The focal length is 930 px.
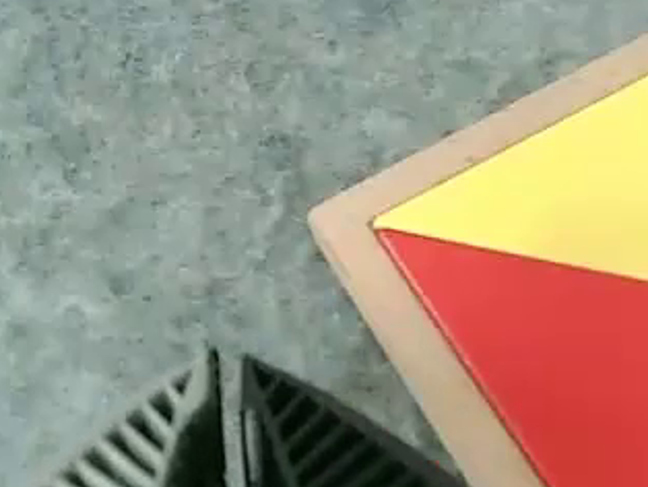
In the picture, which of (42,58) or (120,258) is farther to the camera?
(42,58)

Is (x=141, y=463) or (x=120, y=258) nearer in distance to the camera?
(x=141, y=463)

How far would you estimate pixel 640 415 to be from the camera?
16.9 cm

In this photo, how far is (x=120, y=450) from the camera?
0.106m

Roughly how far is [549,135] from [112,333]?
0.340ft

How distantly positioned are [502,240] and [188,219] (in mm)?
72

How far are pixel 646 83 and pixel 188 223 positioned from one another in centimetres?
10.6

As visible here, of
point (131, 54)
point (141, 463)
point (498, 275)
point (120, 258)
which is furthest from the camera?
point (131, 54)

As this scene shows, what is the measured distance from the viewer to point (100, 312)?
0.671ft

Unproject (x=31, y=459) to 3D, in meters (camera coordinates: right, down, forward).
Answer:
(-0.059, 0.044, 0.190)

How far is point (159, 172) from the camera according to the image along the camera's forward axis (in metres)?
0.221

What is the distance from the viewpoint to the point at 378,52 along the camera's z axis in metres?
0.231

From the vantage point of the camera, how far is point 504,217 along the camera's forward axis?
0.630 ft

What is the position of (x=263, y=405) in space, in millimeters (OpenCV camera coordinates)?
(-8, 21, 120)

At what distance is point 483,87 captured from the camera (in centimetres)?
22.1

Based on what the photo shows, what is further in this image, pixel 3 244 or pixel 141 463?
pixel 3 244

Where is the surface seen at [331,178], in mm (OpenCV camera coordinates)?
(2, -15, 214)

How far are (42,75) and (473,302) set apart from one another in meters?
0.130

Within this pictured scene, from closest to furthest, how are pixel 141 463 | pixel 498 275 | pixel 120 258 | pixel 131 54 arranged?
pixel 141 463
pixel 498 275
pixel 120 258
pixel 131 54

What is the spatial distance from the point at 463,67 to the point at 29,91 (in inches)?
4.35

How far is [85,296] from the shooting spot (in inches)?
8.15

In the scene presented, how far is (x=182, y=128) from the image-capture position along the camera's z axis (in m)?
0.227
